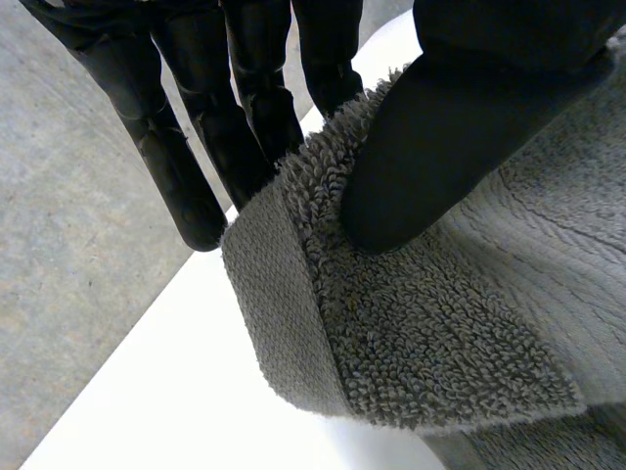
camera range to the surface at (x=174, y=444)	14 in
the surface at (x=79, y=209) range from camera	24 in
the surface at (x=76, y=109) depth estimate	24 in
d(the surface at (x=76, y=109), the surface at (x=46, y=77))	2 in
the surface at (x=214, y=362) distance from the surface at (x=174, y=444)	3 in
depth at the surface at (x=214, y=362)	16 in
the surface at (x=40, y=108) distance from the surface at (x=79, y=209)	6 in
